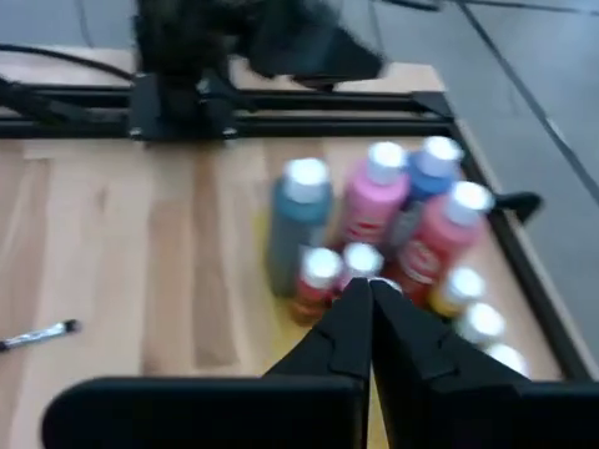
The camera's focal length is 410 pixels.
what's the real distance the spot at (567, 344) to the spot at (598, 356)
approx 4.2 ft

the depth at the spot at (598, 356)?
Roughly 4.5 ft.

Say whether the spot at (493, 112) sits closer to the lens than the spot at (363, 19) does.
yes

